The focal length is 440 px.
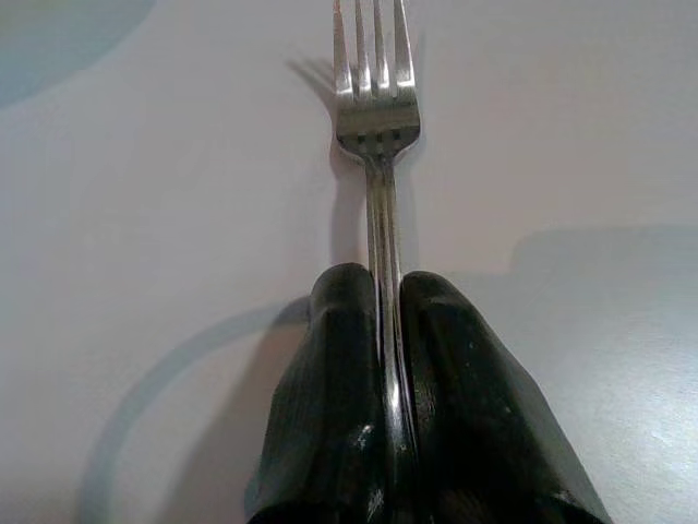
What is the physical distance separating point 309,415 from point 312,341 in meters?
0.014

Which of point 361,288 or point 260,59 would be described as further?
point 260,59

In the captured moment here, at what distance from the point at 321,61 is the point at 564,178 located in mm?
81

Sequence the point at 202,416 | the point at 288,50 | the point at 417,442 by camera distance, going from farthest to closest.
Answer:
1. the point at 288,50
2. the point at 202,416
3. the point at 417,442

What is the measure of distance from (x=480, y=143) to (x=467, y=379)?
81 millimetres

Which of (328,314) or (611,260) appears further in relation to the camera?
(611,260)

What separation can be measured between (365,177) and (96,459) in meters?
0.093

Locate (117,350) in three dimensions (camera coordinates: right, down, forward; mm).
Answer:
(-56, 22, 107)

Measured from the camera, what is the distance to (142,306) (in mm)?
111

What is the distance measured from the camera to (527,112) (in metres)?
0.128

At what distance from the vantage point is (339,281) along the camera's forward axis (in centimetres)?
8.9

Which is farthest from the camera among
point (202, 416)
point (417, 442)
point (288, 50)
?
point (288, 50)

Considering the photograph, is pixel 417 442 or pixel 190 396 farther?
pixel 190 396

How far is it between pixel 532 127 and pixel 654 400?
0.249 ft

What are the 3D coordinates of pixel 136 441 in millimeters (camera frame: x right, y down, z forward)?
(-47, 41, 99)

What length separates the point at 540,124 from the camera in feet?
0.415

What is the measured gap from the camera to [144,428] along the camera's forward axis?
100 millimetres

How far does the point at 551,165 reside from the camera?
0.121m

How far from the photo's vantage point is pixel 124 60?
15.1 cm

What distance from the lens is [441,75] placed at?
0.133 meters

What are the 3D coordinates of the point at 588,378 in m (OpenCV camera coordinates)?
(0.052, 0.026, 0.096)

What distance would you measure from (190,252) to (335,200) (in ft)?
0.135

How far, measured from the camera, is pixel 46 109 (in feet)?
0.478
